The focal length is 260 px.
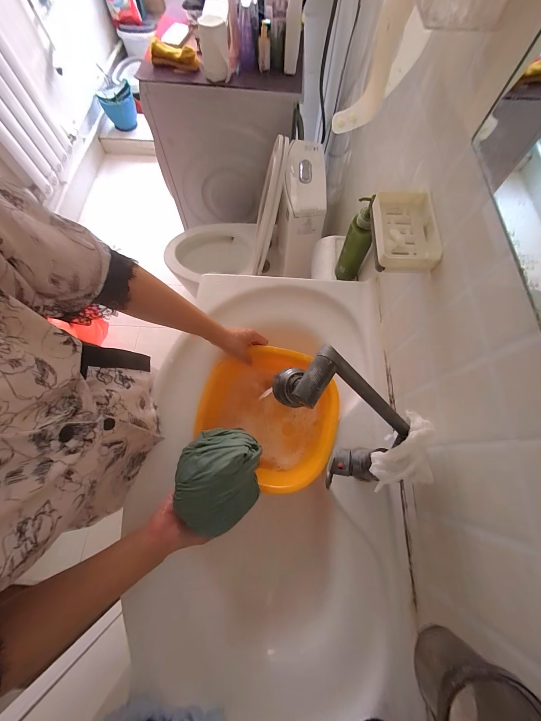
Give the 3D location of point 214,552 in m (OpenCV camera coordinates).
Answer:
(-0.122, 0.422, 0.578)

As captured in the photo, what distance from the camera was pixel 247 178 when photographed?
1238mm

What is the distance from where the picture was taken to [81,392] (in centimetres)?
32.6

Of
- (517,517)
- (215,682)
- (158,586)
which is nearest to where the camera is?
(517,517)

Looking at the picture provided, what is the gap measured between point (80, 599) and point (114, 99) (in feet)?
9.42

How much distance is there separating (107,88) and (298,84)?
1797 millimetres

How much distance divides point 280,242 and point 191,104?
59.9 centimetres

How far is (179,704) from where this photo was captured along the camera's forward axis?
0.38 meters

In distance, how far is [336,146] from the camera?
1230 mm

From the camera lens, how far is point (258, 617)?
486mm

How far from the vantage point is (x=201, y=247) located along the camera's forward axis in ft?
4.58

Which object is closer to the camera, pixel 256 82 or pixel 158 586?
pixel 158 586

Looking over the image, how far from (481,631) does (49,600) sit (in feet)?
1.57

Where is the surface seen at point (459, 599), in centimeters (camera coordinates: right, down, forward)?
(22.6, 28.6, 31.3)

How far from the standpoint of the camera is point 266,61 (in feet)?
3.02

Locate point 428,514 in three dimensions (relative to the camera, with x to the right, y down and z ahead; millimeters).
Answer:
(231, 226, 384)

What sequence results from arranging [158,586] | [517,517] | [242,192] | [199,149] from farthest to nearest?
[242,192] → [199,149] → [158,586] → [517,517]

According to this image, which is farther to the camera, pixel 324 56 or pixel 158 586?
pixel 324 56

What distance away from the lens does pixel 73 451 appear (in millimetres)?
288

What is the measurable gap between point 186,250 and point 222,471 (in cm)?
132.6

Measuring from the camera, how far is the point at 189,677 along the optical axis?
40.7 centimetres

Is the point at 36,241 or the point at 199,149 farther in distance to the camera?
the point at 199,149

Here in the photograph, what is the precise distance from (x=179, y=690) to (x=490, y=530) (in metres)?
0.50
